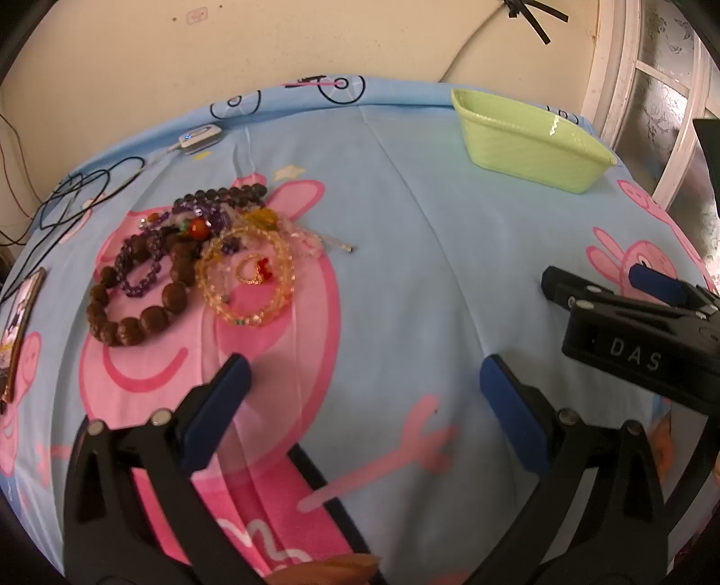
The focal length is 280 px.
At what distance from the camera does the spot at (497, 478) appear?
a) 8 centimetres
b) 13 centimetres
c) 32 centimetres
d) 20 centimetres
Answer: a)
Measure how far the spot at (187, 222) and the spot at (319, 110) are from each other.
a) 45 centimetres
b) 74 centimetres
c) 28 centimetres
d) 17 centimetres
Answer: c)
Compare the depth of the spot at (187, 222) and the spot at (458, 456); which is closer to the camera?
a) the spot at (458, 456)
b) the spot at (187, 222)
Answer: a)
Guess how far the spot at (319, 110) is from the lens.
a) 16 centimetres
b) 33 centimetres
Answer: b)
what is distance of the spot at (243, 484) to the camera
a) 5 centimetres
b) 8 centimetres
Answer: b)
